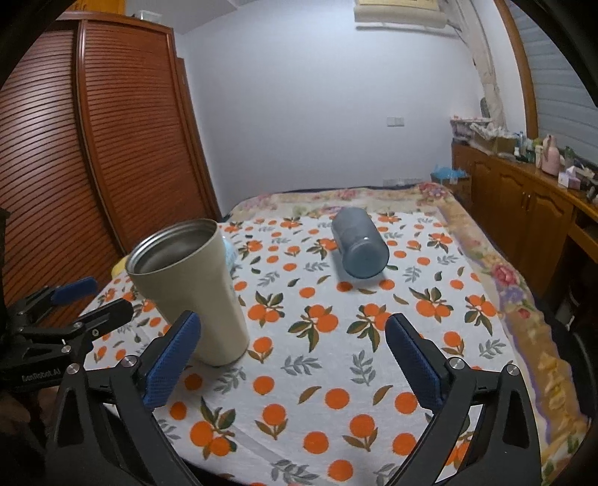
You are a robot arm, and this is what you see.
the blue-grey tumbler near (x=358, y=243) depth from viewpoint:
11 inches
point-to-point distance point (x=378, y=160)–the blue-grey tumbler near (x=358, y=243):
80 inches
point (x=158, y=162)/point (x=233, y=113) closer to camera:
point (x=158, y=162)
